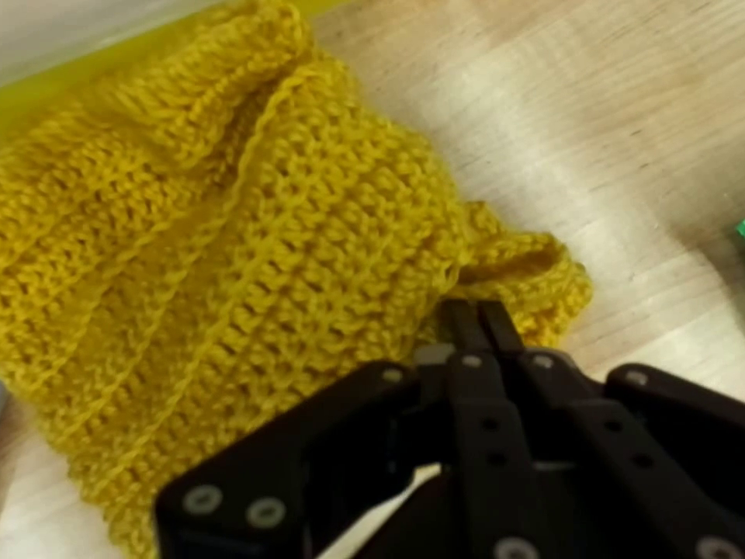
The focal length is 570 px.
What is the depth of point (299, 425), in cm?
10.4
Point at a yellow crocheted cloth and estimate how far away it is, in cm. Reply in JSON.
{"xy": [207, 243], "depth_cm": 18.1}
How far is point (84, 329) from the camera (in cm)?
19.1
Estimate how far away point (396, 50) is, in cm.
22.6
